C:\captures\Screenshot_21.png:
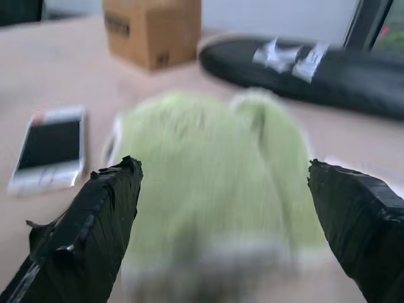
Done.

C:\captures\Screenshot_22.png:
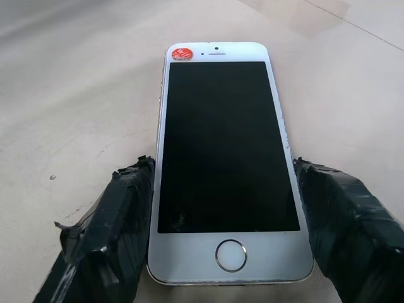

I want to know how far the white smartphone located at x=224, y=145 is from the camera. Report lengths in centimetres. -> 10.6
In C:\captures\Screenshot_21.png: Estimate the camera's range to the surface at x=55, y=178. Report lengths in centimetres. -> 19.9
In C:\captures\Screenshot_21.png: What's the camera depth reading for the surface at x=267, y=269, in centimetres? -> 14.2
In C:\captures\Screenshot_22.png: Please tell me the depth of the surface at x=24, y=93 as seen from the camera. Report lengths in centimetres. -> 12.6
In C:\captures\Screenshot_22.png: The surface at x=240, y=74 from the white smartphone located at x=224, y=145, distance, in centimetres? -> 4.6
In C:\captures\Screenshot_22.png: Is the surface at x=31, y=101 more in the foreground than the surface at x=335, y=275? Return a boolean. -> False
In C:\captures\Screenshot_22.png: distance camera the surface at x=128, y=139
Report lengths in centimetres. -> 11.2
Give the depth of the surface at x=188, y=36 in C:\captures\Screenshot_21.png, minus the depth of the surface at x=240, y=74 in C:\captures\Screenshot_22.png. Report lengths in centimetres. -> 26.9
